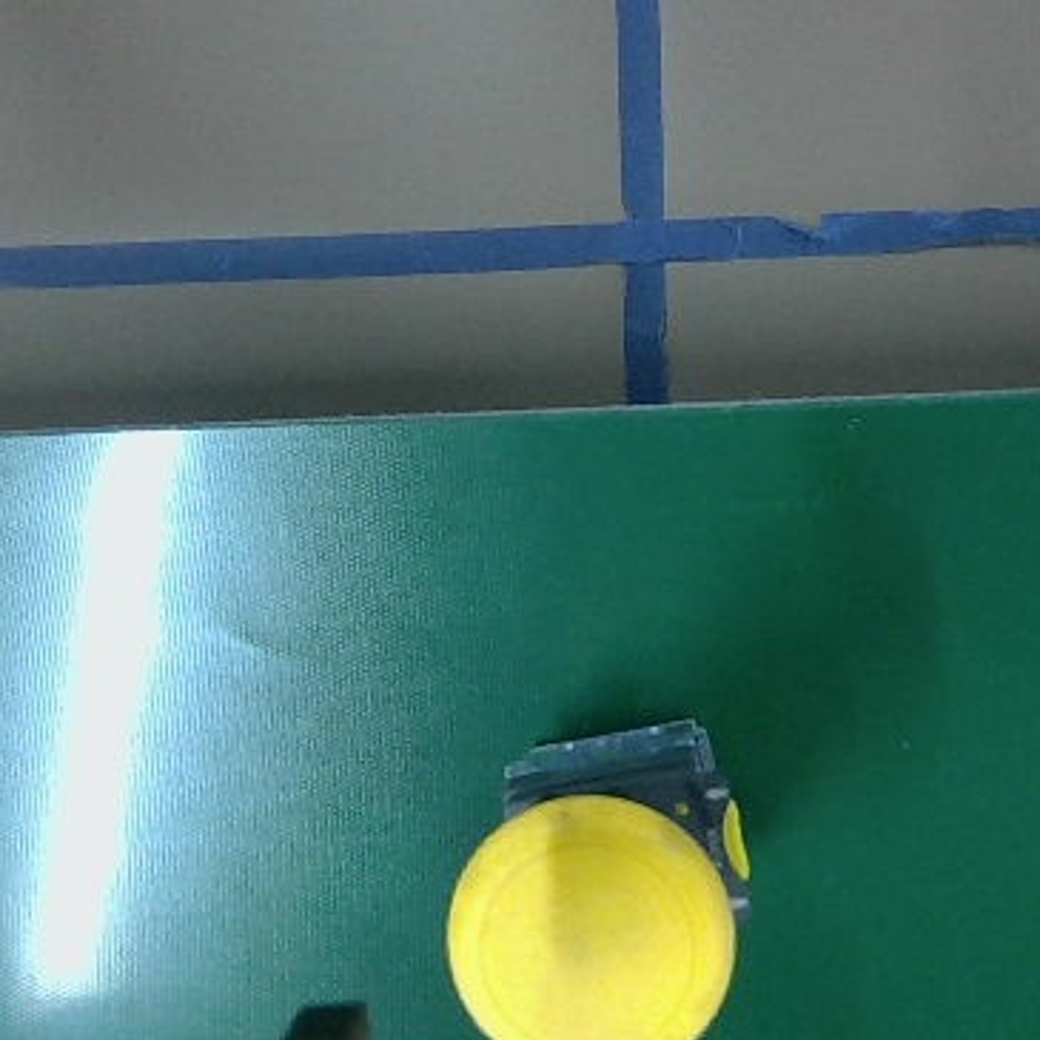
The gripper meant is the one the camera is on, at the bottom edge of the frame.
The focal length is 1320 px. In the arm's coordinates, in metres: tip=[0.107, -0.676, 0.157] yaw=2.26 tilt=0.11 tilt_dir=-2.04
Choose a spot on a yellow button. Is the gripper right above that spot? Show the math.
Yellow button: pixel (588, 930)
Where the gripper would land: (756, 868)
Gap right in the picture ~ -0.026 m
Gap up in the picture ~ 0.003 m
Picture right, in the arm's axes = (cos(yaw), sin(yaw)) = (cos(2.26), sin(2.26)) = (-0.636, 0.772)
Picture up, in the arm's axes = (-sin(yaw), cos(yaw)) = (-0.772, -0.636)
Move = gap right * picture right + gap up * picture up = -0.026 * (-0.636, 0.772) + 0.003 * (-0.772, -0.636) = (0.014, -0.022) m
Goal = tip + move = (0.107, -0.676) + (0.014, -0.022) = (0.121, -0.698) m
Distance to move = sqrt(0.014**2 + (-0.022)**2) = 0.026 m
Lined up (within 0.02 m)? 0.026 >= 0.02, so no
